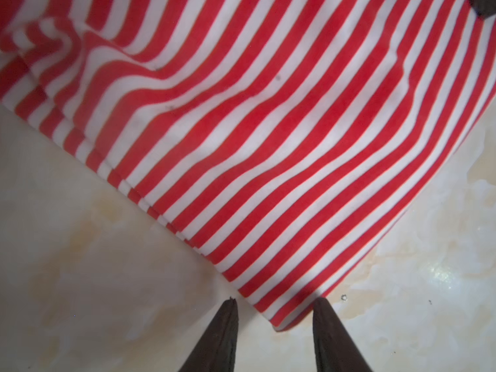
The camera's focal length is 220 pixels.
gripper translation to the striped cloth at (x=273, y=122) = 1 millimeter to the right; 72 millimeters up; 28 millimeters forward
